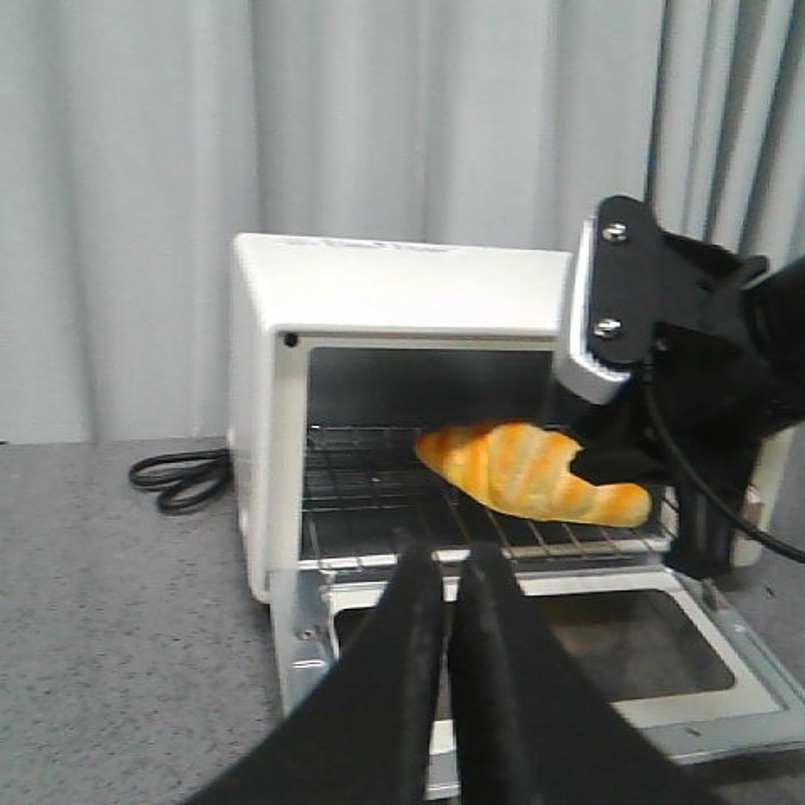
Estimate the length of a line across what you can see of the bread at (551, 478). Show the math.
Physical size ≈ 15.9 cm
Endpoints: (416, 438), (649, 508)
Apparent size = sqrt((649 - 416)^2 + (508 - 438)^2) = 243 px
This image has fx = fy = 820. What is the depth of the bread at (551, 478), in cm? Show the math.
Depth = focal length * physical size / apparent size = 820 * 15.9 / 243 = 53.7 cm
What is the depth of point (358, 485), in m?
0.61
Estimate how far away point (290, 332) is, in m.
0.44
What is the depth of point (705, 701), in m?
0.45
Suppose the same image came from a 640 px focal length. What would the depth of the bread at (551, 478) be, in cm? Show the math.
Depth = focal length * physical size / apparent size = 640 * 15.9 / 243 = 41.9 cm
